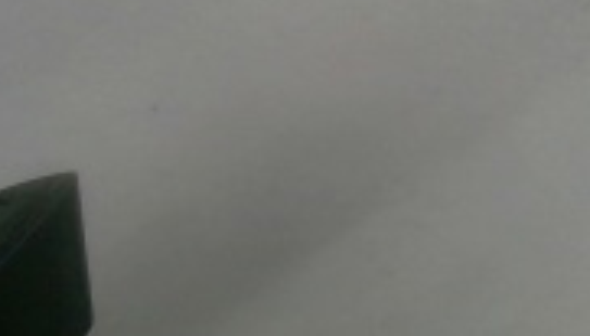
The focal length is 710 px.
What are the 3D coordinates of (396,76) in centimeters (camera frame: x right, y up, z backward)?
(2.3, 2.1, -16.4)

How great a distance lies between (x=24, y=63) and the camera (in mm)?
154

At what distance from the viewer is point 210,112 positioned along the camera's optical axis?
0.160 meters

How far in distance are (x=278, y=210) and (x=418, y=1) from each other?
0.190 ft

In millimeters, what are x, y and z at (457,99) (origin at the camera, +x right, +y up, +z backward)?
(38, 16, -166)

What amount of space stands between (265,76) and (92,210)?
0.161 ft

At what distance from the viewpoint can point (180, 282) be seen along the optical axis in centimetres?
16.2

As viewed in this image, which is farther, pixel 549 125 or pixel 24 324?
pixel 549 125

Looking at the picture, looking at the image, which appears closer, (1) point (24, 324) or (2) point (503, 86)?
(1) point (24, 324)

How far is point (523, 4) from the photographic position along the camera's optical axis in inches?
6.55

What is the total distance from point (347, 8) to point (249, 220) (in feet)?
0.175

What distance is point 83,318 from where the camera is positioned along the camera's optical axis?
0.102m

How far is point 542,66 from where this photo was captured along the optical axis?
0.168 metres

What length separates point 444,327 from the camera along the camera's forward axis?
0.561 feet

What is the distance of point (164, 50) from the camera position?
0.157m

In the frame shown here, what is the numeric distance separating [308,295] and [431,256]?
0.031 meters

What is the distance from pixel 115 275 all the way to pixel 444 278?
0.253 feet

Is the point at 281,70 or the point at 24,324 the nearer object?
the point at 24,324

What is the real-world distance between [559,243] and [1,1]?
0.140m

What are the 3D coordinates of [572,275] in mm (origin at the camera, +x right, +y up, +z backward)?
(68, -27, -174)

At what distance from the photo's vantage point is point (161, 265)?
0.529 ft
